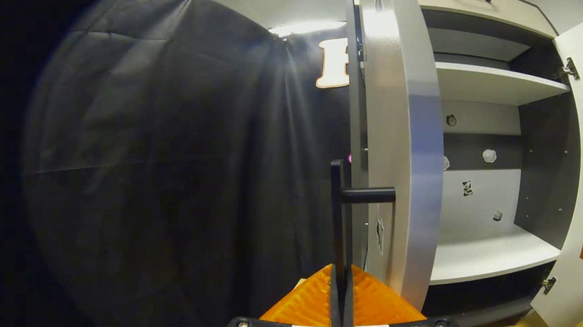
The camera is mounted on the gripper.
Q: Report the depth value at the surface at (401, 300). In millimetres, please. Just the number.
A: 73
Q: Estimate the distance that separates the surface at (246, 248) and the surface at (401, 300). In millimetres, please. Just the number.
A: 822
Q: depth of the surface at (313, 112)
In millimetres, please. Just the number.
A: 870
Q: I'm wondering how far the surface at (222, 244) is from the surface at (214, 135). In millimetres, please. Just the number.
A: 439
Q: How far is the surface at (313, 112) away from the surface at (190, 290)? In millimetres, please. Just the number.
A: 908
